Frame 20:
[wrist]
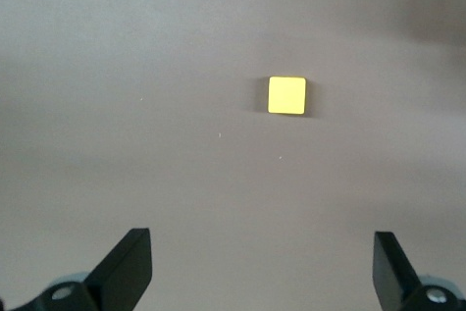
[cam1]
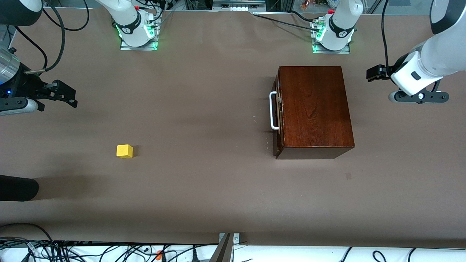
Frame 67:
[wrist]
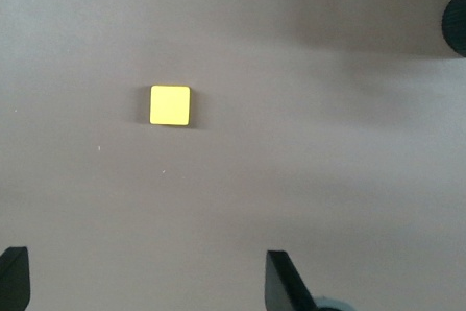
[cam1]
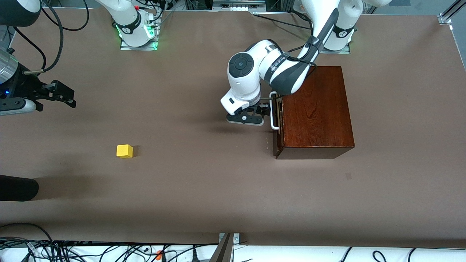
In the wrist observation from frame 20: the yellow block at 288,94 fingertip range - 0.367 m
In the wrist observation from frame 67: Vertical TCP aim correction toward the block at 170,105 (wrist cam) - up
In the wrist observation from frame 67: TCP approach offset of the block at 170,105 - 0.365 m
